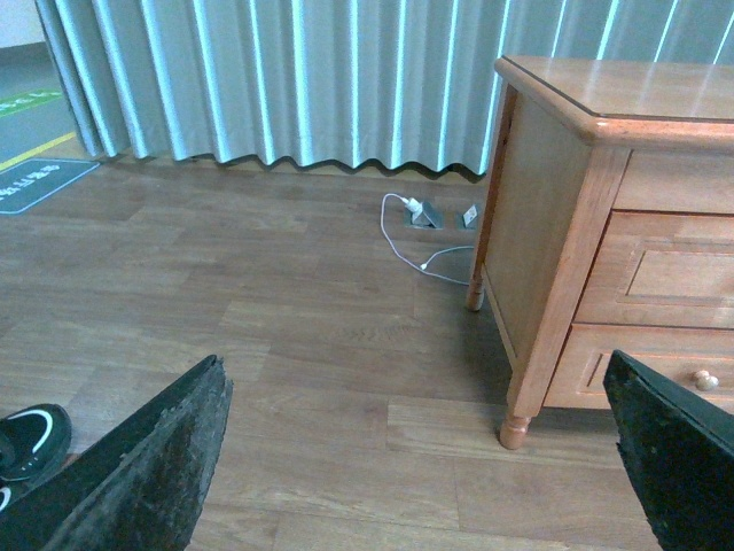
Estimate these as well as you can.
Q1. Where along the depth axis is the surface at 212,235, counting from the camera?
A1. 130 cm.

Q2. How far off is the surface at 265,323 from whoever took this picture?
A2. 98 cm.

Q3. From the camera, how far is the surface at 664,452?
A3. 8 cm.

